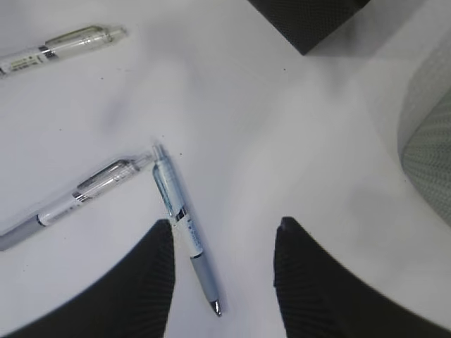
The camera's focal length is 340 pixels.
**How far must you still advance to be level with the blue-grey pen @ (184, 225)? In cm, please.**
12.8 cm

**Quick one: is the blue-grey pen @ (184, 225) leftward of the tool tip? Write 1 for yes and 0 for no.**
1

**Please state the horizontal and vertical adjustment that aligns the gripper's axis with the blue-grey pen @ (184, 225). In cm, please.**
2.9 cm to the left, 9.1 cm down

